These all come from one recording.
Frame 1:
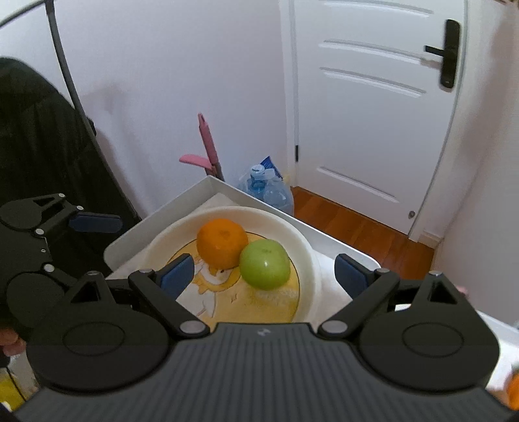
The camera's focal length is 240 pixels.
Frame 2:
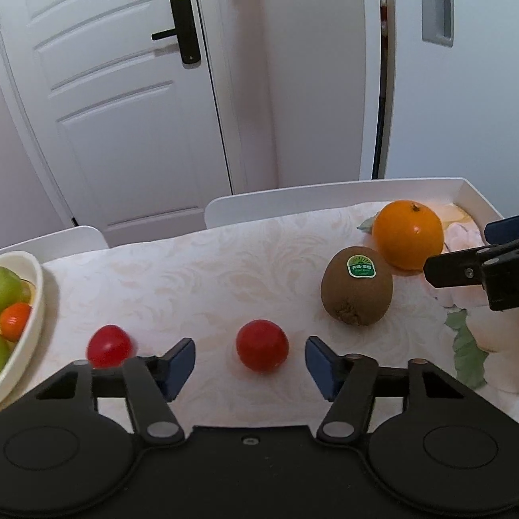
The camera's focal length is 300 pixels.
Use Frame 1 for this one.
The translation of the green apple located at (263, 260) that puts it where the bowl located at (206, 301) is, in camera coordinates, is 63mm to the left, 53mm down and 17mm forward.
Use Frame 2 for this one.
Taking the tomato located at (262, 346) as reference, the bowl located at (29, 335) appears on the left side in the photo.
